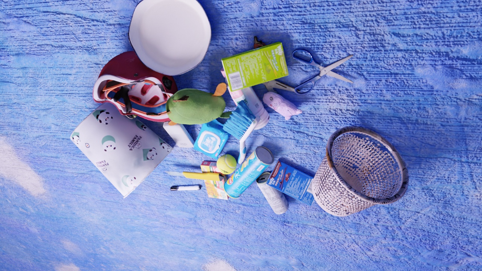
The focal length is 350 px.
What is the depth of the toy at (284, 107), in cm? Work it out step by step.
Opposite edges: (265, 93), (294, 115)
Actual span across the line of sight ~ 10.0 cm
Span in pixels = sqrt((294 - 265)**2 + (115 - 93)**2) = 36 px
Depth = focal length * actual span / span in pixels = 350 * 10.0 / 36 = 97.2 cm
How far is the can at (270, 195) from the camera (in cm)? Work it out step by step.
Opposite edges: (261, 174), (284, 212)
Actual span across the line of sight ~ 14.9 cm
Span in pixels = sqrt((284 - 261)**2 + (212 - 174)**2) = 44 px
Depth = focal length * actual span / span in pixels = 350 * 14.9 / 44 = 118.5 cm
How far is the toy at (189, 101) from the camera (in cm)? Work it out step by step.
Opposite edges: (147, 114), (225, 101)
Actual span across the line of sight ~ 21.5 cm
Span in pixels = sqrt((225 - 147)**2 + (114 - 101)**2) = 79 px
Depth = focal length * actual span / span in pixels = 350 * 21.5 / 79 = 95.3 cm
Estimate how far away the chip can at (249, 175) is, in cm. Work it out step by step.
Opposite edges: (226, 192), (269, 150)
Actual span across the line of sight ~ 19.7 cm
Span in pixels = sqrt((269 - 226)**2 + (192 - 150)**2) = 60 px
Depth = focal length * actual span / span in pixels = 350 * 19.7 / 60 = 114.9 cm
